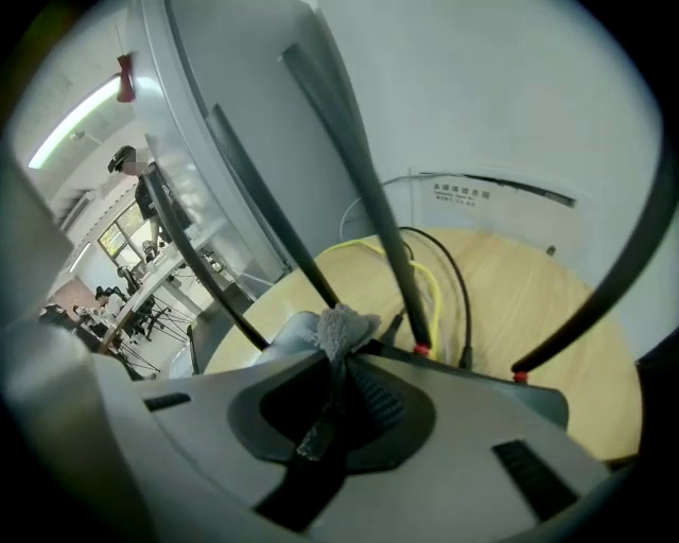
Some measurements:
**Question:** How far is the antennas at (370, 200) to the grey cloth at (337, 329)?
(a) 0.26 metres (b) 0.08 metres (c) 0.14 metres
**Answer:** (b) 0.08 metres

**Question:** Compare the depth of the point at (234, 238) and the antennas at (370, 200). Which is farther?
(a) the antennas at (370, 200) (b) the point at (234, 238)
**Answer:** (b) the point at (234, 238)

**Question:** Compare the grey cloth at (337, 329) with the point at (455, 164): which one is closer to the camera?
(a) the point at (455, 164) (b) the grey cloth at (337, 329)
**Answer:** (b) the grey cloth at (337, 329)

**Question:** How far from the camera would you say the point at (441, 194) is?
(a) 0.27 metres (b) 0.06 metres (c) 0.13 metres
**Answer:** (a) 0.27 metres

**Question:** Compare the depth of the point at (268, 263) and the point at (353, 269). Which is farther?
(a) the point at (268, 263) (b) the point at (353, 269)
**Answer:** (a) the point at (268, 263)

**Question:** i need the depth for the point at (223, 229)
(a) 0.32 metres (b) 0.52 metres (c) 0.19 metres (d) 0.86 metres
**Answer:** (a) 0.32 metres

